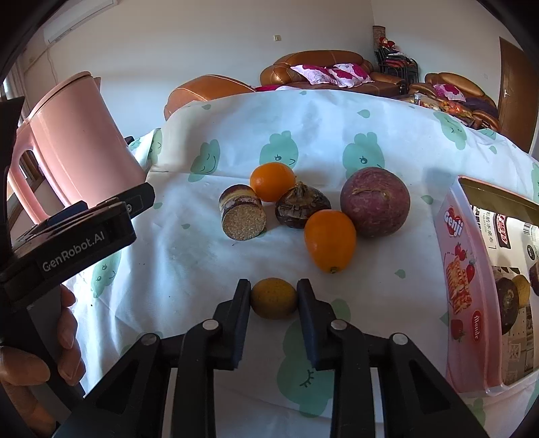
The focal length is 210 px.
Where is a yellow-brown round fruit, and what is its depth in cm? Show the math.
Position in the image: (274, 298)
Opposite edges: (273, 277), (273, 319)
Size in the image = 319 - 277 = 42 px
True size ≈ 2.3 cm
Depth = focal length × true size / size in the image = 210 × 2.3 / 42 = 11.5 cm
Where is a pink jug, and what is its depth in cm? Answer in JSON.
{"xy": [107, 170], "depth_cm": 20.0}
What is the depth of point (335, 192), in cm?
17.9
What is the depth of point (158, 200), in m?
0.214
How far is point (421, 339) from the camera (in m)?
0.088
